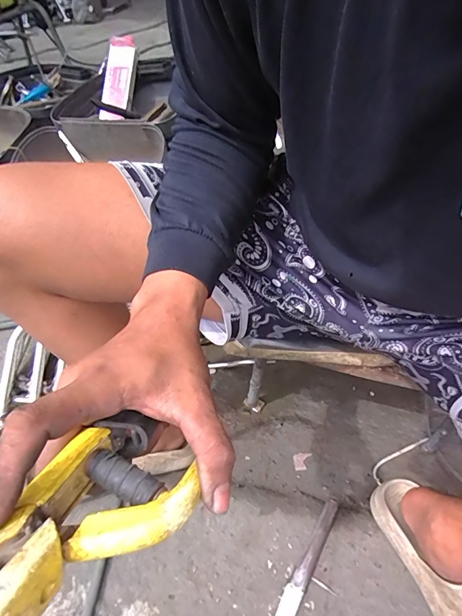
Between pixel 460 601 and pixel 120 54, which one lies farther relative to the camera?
pixel 120 54

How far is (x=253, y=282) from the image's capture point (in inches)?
16.86

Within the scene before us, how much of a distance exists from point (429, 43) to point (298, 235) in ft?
0.845

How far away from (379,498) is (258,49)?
25.03 inches

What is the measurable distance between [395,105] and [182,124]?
21.9 centimetres

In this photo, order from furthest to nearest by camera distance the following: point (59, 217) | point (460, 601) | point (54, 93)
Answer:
point (54, 93) > point (460, 601) > point (59, 217)

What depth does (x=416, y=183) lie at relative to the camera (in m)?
0.241

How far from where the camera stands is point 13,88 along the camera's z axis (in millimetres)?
1265

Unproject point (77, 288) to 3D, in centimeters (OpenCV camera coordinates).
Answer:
(-15.8, -2.1, 39.6)

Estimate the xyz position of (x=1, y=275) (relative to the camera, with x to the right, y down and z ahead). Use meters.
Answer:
(-0.223, -0.031, 0.373)

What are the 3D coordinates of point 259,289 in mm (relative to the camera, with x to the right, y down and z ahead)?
(32, -21, 434)

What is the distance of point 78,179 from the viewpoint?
36.9cm

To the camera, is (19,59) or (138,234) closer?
(138,234)

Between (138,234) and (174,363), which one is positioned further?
(138,234)

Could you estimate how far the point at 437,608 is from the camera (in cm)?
51.9

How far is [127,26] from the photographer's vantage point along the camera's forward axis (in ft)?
7.433

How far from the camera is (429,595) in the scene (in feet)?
1.744

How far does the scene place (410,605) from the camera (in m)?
0.539

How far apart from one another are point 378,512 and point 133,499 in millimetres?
543

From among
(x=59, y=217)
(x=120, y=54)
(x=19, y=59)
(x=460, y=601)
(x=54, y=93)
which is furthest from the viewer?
(x=19, y=59)

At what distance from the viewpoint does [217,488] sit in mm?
211

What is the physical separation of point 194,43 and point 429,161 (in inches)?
8.03

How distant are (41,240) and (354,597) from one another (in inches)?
24.52
